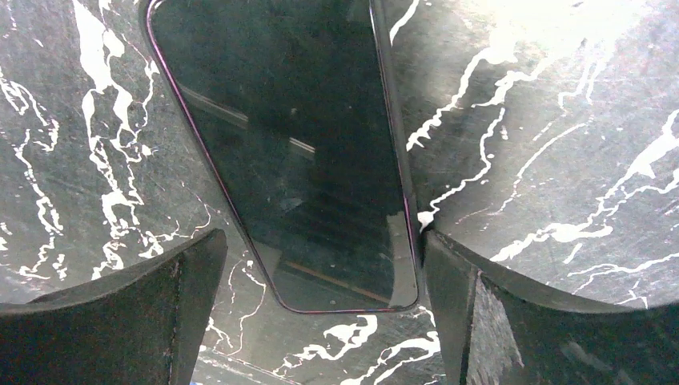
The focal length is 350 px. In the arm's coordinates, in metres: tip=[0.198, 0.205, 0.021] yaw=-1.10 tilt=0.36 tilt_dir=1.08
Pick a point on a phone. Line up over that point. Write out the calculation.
Phone: at (275, 66)
Spot straight below the gripper: (324, 229)
Gap right in the picture ≈ -0.015 m
Gap up in the picture ≈ 0.069 m
Picture right, in the arm's axes = (cos(yaw), sin(yaw)) = (cos(-1.10), sin(-1.10)) = (0.454, -0.891)
Picture up, in the arm's axes = (-sin(yaw), cos(yaw)) = (0.891, 0.454)
Move = gap right × picture right + gap up × picture up = -0.015 × (0.454, -0.891) + 0.069 × (0.891, 0.454) = (0.055, 0.045) m
New position = tip + move = (0.198, 0.205) + (0.055, 0.045) = (0.253, 0.250) m
Distance to move = √(0.055² + 0.045²) = 0.071 m
Lined up already (within 0.02 m)? 0.071 ≥ 0.02, so no
